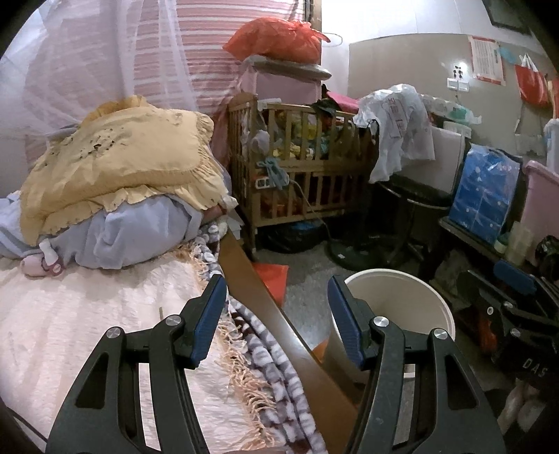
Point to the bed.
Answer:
(70, 332)

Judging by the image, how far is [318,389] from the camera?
0.709 ft

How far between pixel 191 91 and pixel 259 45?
573 millimetres

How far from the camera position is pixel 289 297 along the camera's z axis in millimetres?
962

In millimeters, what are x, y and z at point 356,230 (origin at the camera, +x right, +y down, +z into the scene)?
(510, 13, 1318)

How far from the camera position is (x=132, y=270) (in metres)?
0.401

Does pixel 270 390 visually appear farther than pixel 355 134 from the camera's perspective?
No

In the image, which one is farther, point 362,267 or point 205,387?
point 362,267

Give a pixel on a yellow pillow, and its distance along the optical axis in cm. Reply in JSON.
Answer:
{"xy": [122, 156], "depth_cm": 37.5}

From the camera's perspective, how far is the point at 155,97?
543 millimetres

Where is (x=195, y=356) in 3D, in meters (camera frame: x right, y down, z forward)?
(-0.029, 0.046, 0.064)

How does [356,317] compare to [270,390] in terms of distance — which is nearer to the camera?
[356,317]

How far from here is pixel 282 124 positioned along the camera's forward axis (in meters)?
0.929

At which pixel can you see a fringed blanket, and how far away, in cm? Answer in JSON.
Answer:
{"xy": [266, 366], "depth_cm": 23.1}

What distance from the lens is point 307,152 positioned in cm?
103.7

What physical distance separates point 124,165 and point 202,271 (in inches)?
11.46

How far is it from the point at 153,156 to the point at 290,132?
705 millimetres

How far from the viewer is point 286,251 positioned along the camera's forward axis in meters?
1.244

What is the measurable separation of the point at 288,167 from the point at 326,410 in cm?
99.5

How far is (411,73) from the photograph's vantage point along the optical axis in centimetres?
108.9

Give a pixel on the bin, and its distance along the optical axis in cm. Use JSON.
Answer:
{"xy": [399, 303], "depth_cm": 43.9}
